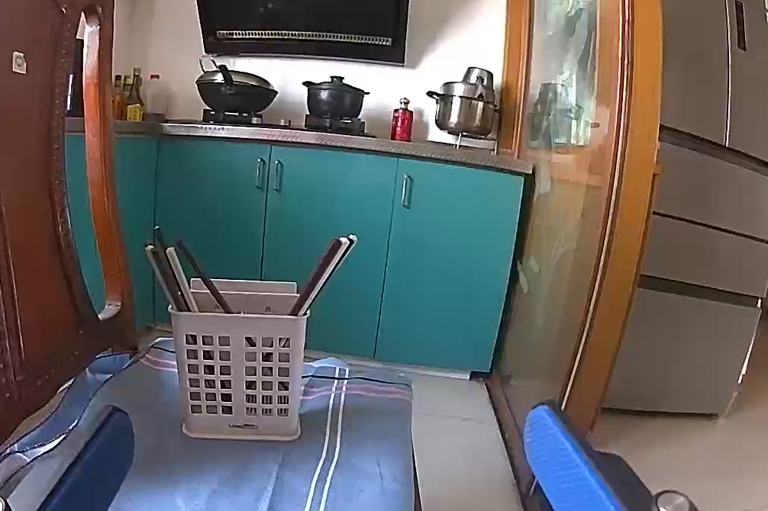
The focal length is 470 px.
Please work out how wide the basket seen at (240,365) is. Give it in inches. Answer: 5.3in
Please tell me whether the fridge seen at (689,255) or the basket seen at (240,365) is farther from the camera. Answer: the fridge
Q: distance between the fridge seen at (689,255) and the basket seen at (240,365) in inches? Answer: 60.5in
